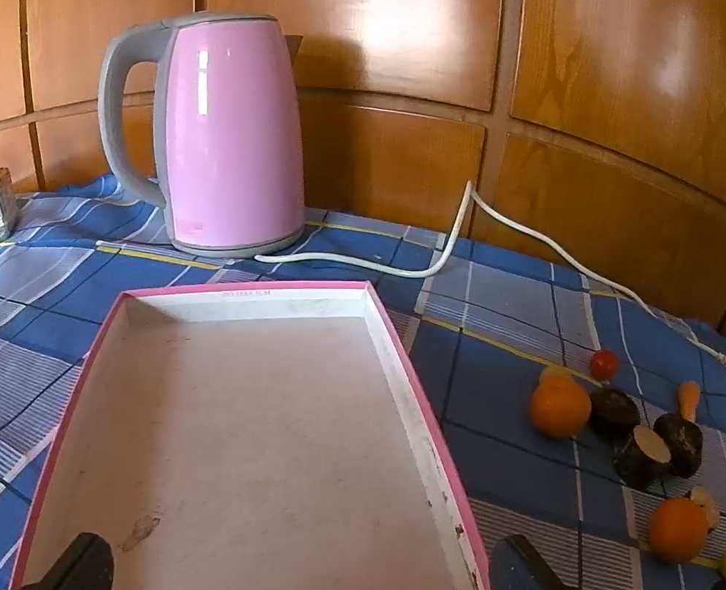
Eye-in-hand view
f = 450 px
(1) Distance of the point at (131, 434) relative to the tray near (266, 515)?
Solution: Roughly 9.5cm
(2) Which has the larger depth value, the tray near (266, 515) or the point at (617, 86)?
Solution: The point at (617, 86)
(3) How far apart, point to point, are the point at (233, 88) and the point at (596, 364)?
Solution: Roughly 38.7cm
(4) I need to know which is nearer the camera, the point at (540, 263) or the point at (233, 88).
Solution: The point at (233, 88)
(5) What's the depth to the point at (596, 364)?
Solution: Roughly 34.3cm
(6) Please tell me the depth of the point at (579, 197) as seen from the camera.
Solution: Roughly 50.6cm
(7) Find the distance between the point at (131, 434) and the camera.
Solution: Roughly 22.0cm
